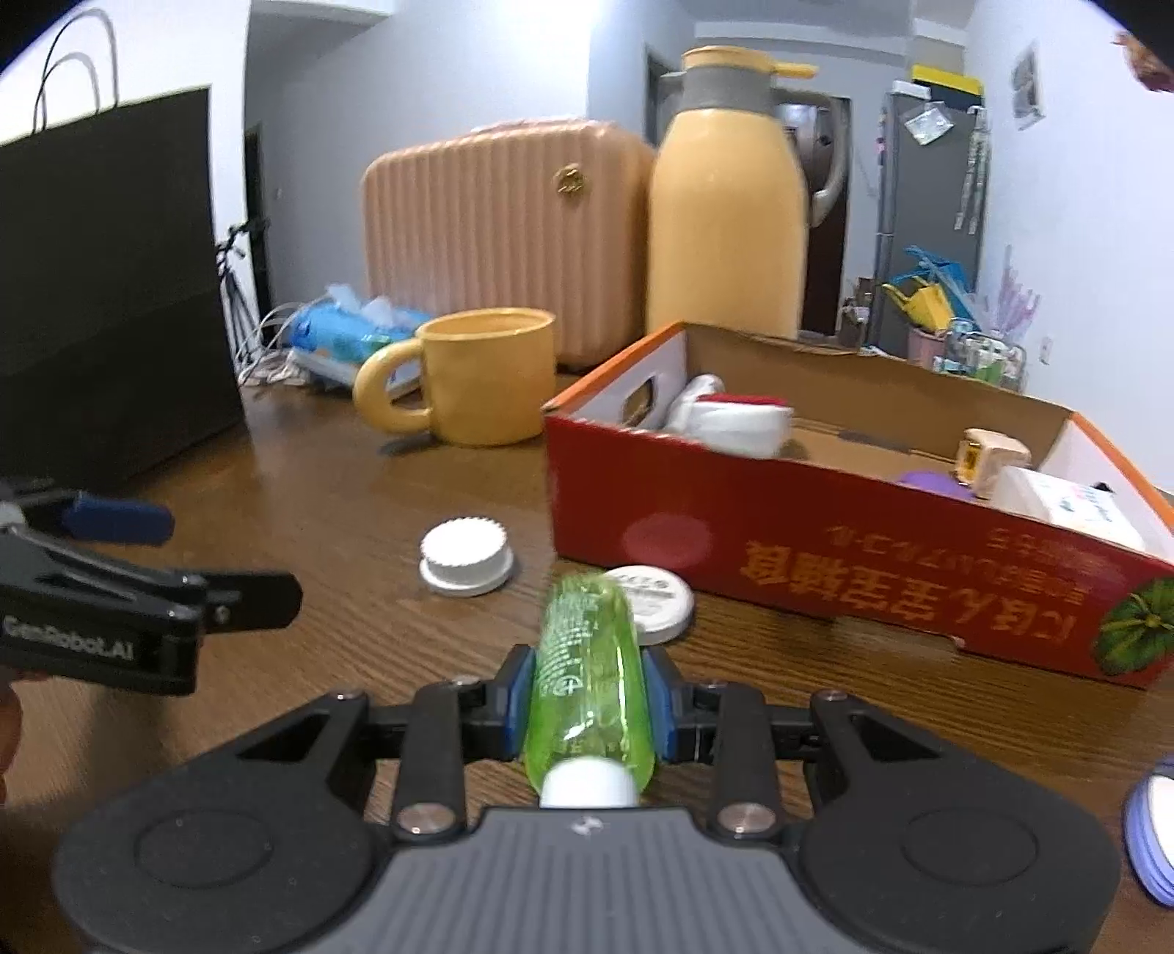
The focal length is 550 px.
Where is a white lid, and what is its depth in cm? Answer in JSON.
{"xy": [467, 558], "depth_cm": 23.0}
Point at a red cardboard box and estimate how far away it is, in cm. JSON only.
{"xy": [813, 531], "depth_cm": 19.4}
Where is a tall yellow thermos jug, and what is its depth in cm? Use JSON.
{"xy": [731, 213], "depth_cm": 36.9}
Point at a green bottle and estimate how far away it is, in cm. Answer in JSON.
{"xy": [588, 730], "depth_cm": 11.1}
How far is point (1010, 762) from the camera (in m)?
0.145
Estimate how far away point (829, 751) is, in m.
0.073
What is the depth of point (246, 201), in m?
3.166
